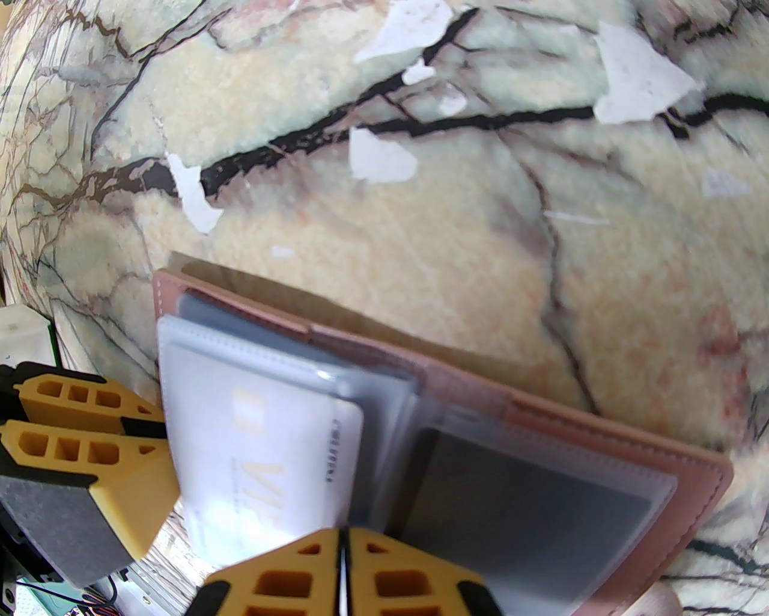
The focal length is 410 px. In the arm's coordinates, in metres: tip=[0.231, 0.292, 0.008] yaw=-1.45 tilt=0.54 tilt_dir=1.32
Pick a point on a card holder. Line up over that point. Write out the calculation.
Card holder: at (655, 454)
Going straight down, the gripper lands at: (356, 511)
Offset right in the picture: about 0.063 m
Offset up in the picture: about 0.030 m
Picture right, in the arm's axes = (cos(yaw), sin(yaw)) = (cos(-1.45), sin(-1.45)) = (0.121, -0.993)
Picture up, in the arm's axes = (-sin(yaw), cos(yaw)) = (0.993, 0.121)
Move = offset right * picture right + offset up * picture up = 0.063 * (0.121, -0.993) + 0.030 * (0.993, 0.121) = (0.037, -0.059) m
Target = tip + move = (0.231, 0.292) + (0.037, -0.059) = (0.268, 0.233) m
Distance to move = sqrt(0.037^2 + (-0.059)^2) = 0.070 m
Already lined up (within 0.02 m)? 0.070 >= 0.02, so no
